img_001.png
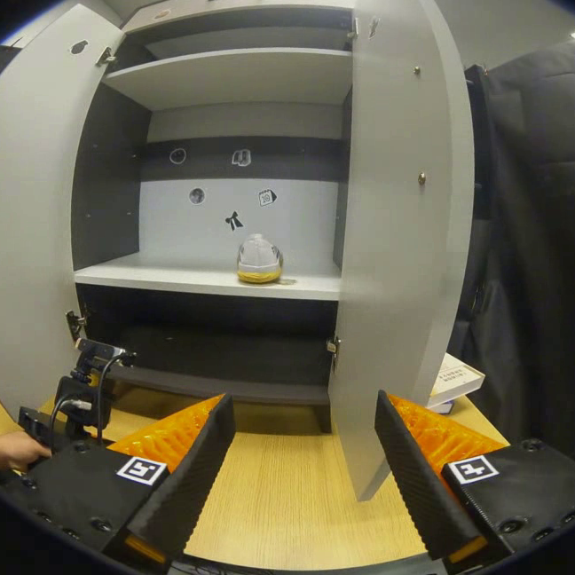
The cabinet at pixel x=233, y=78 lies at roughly 41.6 centimeters from the camera.
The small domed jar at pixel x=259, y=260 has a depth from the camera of 39.5 centimeters.
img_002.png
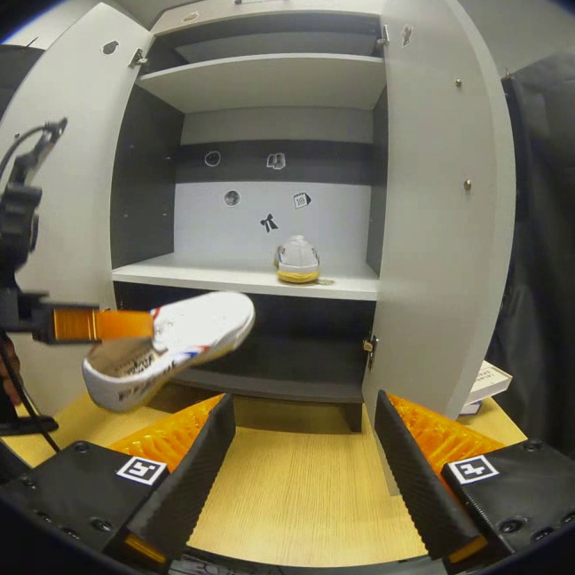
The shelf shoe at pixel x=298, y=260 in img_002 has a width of 6.7 centimeters.
